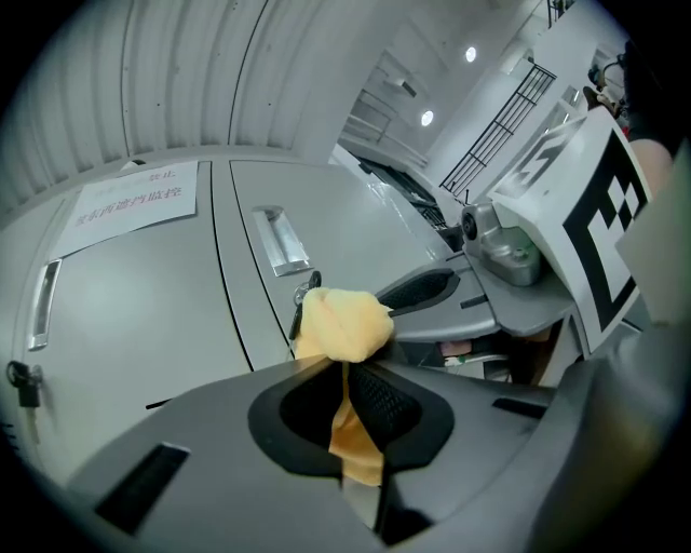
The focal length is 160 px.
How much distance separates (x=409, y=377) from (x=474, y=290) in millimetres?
54

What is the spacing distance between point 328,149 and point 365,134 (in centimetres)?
336.0

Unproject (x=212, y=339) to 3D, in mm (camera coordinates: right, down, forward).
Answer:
(-97, 49, 96)

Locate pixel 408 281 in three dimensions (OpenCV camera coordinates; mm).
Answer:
(50, 6, 121)

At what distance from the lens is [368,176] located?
183.8 cm

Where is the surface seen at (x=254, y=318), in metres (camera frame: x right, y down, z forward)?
(-0.072, 0.036, 0.119)

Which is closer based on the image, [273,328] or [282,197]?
[273,328]

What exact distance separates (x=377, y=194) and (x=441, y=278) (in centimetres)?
57.2

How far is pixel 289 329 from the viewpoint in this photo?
127mm

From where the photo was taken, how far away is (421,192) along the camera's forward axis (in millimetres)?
4199

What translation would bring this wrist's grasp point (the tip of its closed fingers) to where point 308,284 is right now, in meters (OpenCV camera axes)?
(-0.042, -0.043, 0.044)

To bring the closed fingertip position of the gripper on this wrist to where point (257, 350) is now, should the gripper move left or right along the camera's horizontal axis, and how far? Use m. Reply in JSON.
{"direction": "left", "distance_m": 0.073}

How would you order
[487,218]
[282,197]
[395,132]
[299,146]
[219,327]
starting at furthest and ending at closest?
[395,132], [299,146], [282,197], [219,327], [487,218]

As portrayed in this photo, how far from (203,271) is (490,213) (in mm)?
215

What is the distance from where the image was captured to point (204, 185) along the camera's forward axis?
16.5 cm

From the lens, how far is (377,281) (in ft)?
0.664

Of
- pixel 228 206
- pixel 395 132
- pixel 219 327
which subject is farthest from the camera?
pixel 395 132

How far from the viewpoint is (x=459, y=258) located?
10.7 centimetres

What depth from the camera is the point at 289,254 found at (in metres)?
0.169

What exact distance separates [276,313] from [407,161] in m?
6.131

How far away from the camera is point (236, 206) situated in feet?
0.563

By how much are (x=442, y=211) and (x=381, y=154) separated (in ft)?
12.763

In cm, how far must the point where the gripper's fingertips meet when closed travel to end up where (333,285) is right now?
7.5

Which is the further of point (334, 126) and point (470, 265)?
point (334, 126)

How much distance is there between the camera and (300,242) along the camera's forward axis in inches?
7.25

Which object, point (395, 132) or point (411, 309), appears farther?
point (395, 132)

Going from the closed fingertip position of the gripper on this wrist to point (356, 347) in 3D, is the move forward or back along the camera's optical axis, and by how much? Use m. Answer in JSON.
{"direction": "back", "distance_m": 0.035}
